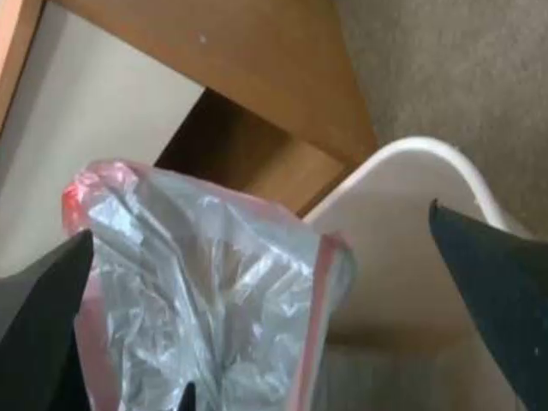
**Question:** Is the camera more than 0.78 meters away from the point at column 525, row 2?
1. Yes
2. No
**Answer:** 2

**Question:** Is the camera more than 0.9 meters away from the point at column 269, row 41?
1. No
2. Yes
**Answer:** 1

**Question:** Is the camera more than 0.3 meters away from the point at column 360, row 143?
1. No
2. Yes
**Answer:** 2

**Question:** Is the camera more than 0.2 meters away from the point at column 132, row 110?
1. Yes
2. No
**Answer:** 1

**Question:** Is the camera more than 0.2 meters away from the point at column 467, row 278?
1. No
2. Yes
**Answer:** 1

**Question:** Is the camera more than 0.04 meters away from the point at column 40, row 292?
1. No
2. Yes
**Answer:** 2

